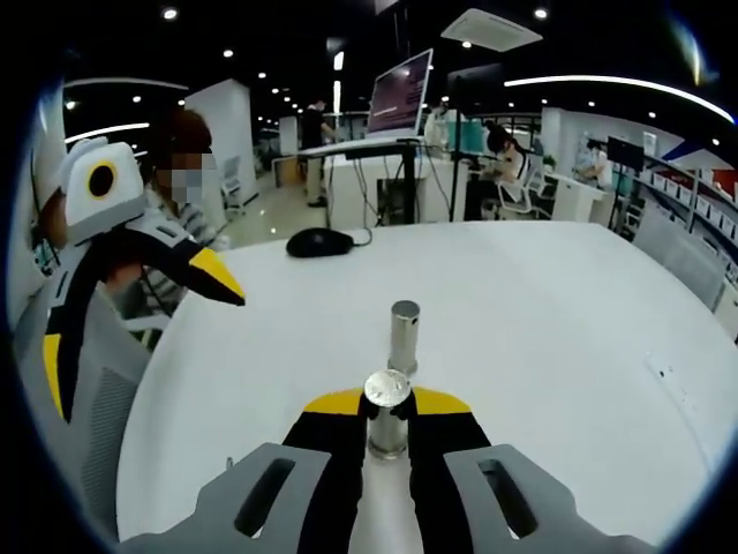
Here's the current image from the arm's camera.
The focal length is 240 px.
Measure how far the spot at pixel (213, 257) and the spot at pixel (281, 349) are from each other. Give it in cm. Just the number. 11.4
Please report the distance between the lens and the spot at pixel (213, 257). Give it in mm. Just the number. 131
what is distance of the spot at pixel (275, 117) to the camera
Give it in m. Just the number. 3.962
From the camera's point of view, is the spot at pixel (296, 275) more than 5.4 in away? yep
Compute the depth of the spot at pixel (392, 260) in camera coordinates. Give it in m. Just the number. 0.358
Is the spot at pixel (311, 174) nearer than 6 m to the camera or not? yep
